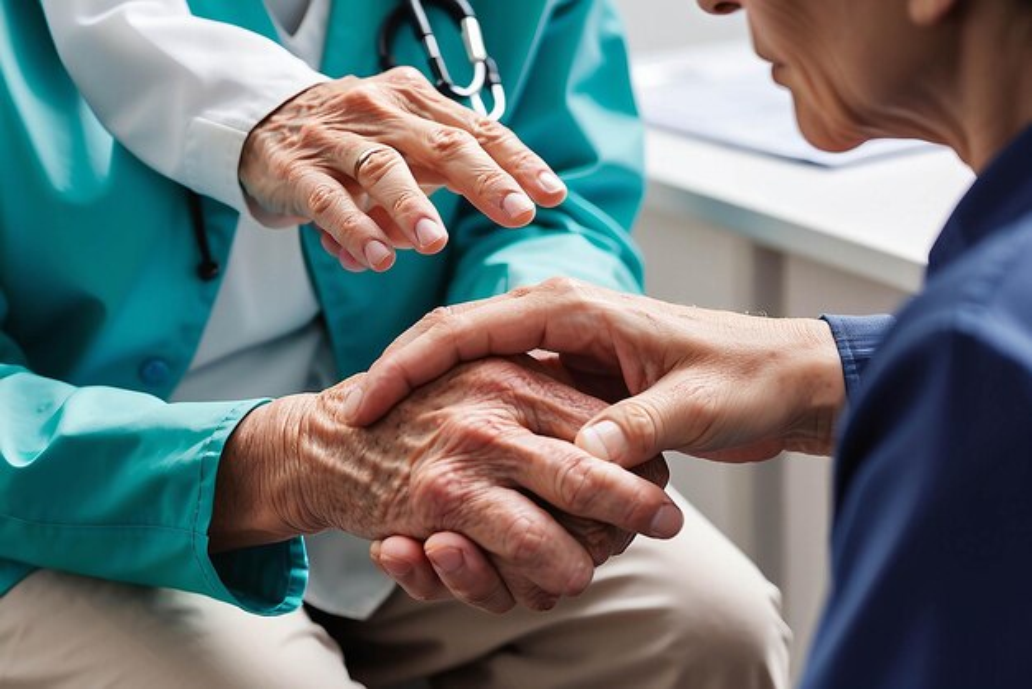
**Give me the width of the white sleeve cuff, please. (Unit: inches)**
3.1 inches

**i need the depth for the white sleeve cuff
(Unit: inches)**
43.2 inches

